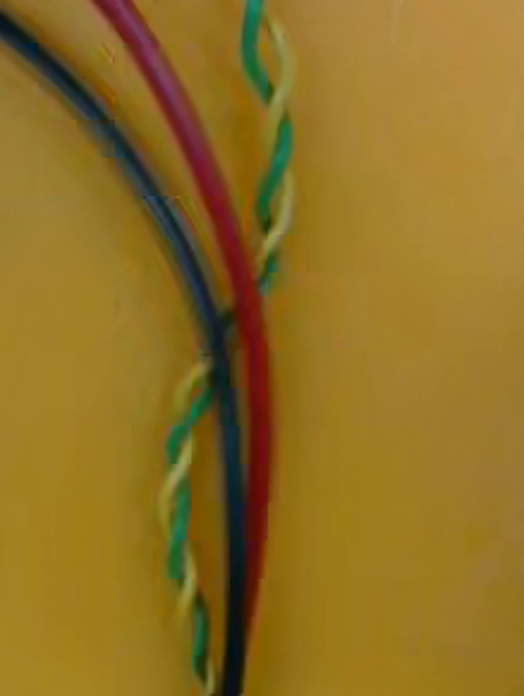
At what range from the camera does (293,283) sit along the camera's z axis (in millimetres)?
74

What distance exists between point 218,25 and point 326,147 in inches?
0.44

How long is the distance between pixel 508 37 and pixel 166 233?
2.7 centimetres

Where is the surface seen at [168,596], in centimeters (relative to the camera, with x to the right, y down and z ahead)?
(-0.8, 2.2, 8.0)

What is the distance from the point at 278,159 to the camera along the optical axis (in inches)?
2.76

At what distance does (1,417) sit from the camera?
75 mm

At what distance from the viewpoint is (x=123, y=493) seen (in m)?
0.077

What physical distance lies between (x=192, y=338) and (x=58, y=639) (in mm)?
30

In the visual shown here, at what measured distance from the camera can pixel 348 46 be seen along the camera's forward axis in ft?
0.229

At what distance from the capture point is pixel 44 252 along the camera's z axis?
0.236 feet

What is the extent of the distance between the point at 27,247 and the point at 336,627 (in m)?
0.041

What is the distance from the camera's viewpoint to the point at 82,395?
0.075 meters

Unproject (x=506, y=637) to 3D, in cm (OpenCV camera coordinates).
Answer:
(2.2, 2.6, 8.2)

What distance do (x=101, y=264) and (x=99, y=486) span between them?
1.8 cm

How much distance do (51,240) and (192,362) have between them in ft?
0.046

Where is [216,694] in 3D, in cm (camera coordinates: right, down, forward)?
(-0.4, 3.1, 8.1)

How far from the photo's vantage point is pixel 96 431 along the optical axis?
0.076 metres

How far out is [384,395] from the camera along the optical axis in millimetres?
76
